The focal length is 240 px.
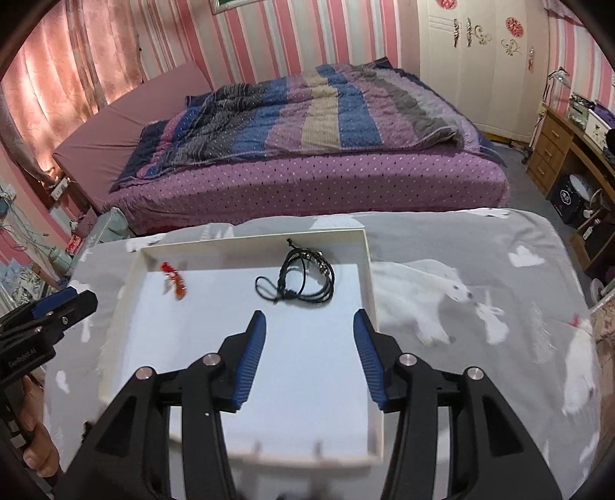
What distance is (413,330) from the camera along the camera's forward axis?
221 mm

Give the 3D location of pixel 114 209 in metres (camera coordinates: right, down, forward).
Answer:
(-1.133, -0.254, 1.023)

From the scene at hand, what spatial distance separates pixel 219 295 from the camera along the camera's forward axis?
0.28 metres

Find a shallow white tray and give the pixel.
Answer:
[365,269]

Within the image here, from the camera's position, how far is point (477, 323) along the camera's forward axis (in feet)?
0.68

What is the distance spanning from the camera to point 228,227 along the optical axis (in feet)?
1.10

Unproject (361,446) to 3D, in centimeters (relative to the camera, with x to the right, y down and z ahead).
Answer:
(5.0, 18.0, 16.1)

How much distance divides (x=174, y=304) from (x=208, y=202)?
2.704 ft

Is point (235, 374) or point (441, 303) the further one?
point (441, 303)

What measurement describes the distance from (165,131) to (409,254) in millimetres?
1616

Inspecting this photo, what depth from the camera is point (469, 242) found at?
269 mm

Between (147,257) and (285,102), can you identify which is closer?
(147,257)

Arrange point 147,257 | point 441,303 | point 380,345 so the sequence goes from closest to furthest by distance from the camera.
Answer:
point 380,345 → point 441,303 → point 147,257

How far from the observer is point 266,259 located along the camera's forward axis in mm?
292

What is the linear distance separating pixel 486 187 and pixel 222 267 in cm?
102.6

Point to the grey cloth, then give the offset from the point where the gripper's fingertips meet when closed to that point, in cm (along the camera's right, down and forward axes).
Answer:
(481, 269), offset (21.8, -1.5, 11.3)

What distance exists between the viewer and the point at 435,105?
1.01 metres

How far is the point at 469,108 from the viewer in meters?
1.57

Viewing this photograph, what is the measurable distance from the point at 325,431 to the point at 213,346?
0.15m

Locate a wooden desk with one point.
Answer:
(557, 150)

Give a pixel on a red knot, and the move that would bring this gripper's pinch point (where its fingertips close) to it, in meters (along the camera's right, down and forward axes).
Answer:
[176,283], offset (-0.181, 0.005, 0.157)
